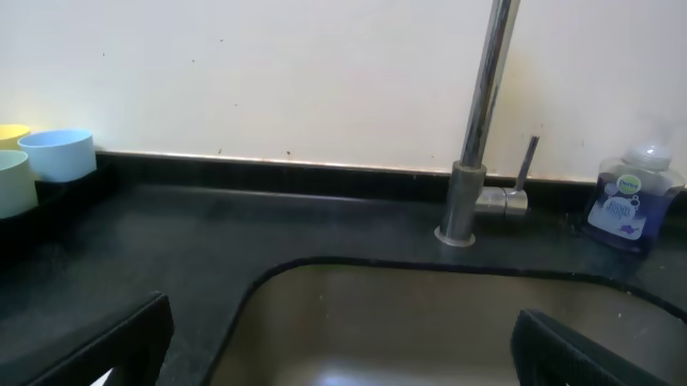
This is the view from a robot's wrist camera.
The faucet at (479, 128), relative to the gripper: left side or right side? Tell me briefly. The faucet at (479, 128)? right.
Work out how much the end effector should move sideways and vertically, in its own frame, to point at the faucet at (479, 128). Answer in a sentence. Shift 5.4 inches right and 1.4 inches down.
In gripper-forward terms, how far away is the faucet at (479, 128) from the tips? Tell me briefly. About 11.4 inches along the axis.
